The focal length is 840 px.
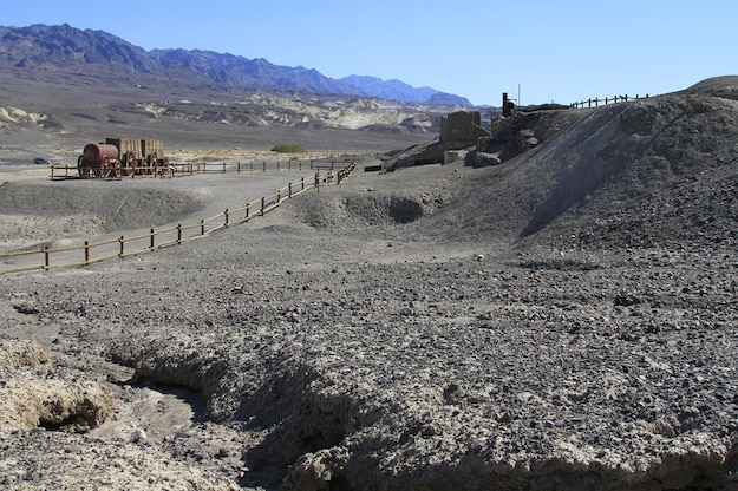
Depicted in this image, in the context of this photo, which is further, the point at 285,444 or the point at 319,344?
the point at 319,344

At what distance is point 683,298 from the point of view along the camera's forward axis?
46.6ft

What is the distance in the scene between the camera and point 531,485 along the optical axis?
24.1ft

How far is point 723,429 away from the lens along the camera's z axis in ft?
25.4

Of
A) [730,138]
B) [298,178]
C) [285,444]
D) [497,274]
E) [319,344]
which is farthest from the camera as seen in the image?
[298,178]

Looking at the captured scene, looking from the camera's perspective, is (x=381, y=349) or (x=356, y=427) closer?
(x=356, y=427)

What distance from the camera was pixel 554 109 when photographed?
42.2m

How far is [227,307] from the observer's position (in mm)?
16296

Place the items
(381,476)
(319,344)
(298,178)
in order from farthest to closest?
1. (298,178)
2. (319,344)
3. (381,476)

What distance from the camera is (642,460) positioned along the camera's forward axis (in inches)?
288

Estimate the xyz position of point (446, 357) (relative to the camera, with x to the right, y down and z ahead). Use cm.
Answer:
(100, 143, 1081)

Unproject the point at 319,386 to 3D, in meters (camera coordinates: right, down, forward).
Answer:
(-0.59, 1.68, 10.03)

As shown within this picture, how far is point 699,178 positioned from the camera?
22411mm

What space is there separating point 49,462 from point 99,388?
3257 millimetres

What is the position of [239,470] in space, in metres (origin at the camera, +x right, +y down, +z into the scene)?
(-1.44, 2.49, 9.34)

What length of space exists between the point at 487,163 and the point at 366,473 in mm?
29218

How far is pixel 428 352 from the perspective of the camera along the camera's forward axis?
36.5 feet

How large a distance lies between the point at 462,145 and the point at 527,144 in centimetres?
966

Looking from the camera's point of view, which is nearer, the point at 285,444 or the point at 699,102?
the point at 285,444

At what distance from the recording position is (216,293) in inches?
707

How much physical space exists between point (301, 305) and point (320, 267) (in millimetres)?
6149

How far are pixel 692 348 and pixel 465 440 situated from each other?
3974 millimetres

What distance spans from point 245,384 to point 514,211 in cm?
1635
